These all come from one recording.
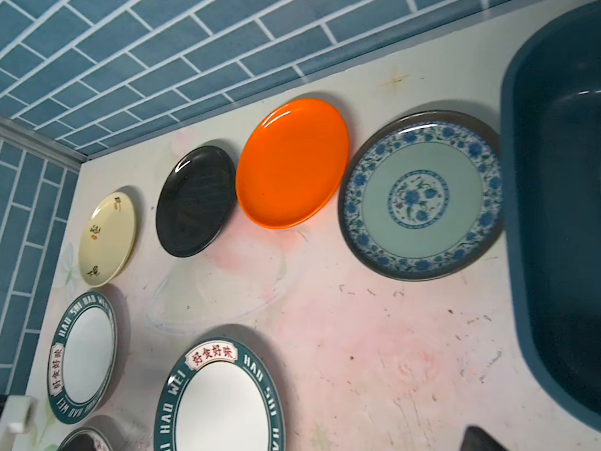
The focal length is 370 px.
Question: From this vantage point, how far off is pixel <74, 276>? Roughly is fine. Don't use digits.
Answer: sixty-four centimetres

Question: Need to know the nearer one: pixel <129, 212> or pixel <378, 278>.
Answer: pixel <378, 278>

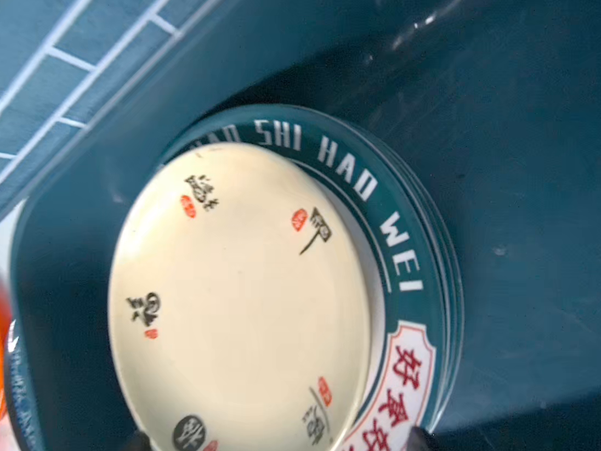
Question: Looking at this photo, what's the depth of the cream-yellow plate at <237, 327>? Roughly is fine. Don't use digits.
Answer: eighteen centimetres

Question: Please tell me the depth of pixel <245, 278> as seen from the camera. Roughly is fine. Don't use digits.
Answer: eighteen centimetres

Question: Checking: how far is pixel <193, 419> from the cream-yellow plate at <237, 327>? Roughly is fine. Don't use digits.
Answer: five centimetres

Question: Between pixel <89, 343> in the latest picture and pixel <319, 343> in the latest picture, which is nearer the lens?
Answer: pixel <319, 343> in the latest picture

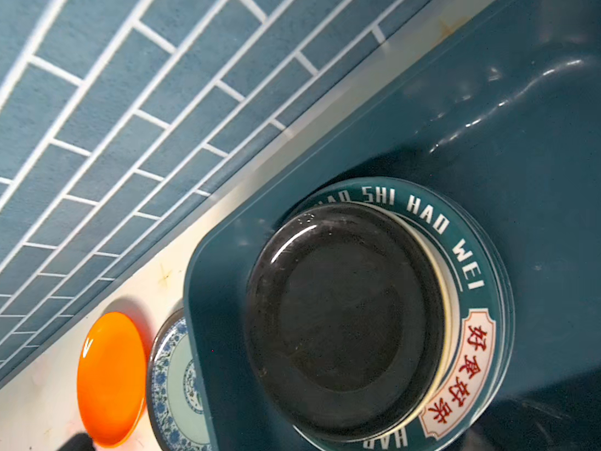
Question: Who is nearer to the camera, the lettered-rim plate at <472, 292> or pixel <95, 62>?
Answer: the lettered-rim plate at <472, 292>

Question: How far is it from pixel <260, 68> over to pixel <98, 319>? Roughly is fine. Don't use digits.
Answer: forty centimetres

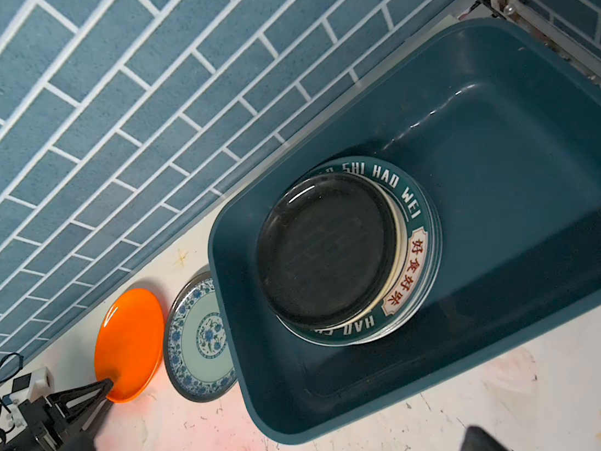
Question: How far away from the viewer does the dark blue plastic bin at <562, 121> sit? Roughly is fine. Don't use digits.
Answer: thirty-three centimetres

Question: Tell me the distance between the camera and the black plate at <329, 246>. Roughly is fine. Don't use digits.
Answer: thirty-seven centimetres

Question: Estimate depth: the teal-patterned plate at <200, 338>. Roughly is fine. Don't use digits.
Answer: forty-seven centimetres

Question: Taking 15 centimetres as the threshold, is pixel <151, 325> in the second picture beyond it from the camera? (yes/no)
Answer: yes

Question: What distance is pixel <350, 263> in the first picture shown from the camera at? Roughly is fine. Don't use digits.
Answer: thirty-seven centimetres

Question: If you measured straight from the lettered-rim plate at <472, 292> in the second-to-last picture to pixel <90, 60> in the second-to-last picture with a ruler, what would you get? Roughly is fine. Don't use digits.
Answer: thirty centimetres

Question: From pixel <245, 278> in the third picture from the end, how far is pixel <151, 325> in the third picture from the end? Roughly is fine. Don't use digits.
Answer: seven centimetres

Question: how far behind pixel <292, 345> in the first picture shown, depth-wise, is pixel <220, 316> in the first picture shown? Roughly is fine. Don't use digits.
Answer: six centimetres

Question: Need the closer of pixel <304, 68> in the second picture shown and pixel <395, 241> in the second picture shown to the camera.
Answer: pixel <395, 241> in the second picture shown

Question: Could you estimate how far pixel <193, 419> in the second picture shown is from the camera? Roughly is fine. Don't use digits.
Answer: eighteen centimetres

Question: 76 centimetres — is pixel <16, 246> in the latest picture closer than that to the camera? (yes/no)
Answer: yes

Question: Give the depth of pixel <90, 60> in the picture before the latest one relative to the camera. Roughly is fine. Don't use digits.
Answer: twenty-seven centimetres

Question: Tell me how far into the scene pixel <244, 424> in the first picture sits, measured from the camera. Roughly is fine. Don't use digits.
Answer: thirty-eight centimetres

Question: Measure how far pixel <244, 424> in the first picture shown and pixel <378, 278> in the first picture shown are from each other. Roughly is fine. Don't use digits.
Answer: twenty centimetres

